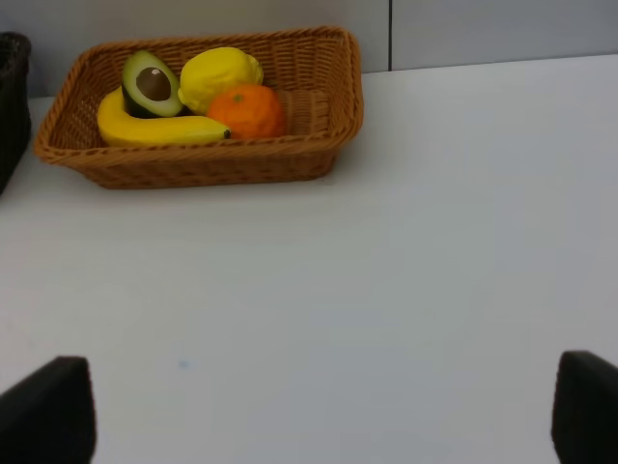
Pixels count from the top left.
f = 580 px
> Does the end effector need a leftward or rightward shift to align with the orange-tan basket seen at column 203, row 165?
left
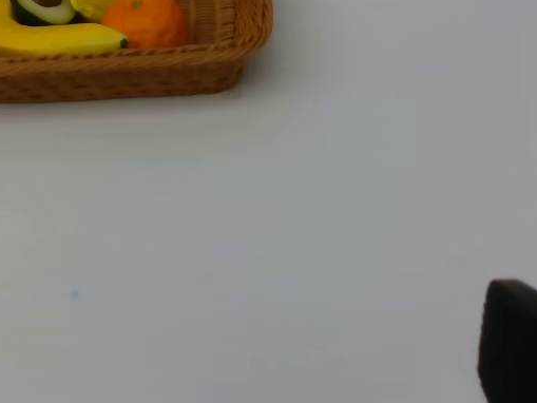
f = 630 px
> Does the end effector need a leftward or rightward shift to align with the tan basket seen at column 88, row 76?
left
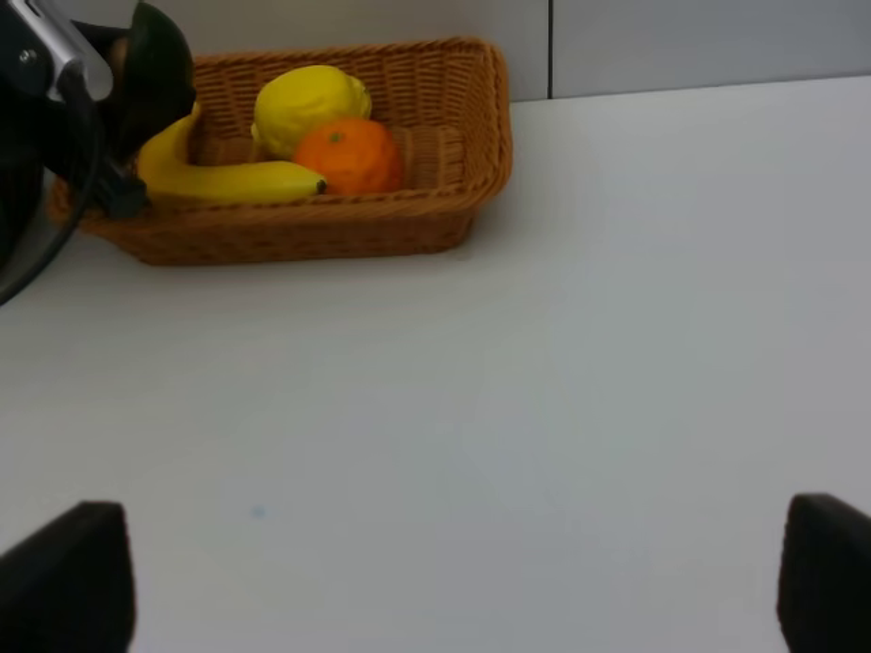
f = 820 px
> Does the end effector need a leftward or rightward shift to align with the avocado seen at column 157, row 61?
left
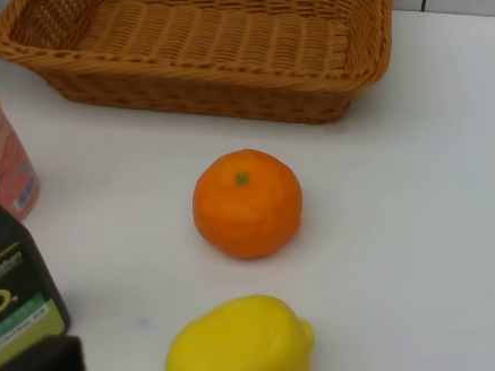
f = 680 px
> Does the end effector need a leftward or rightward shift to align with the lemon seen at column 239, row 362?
left
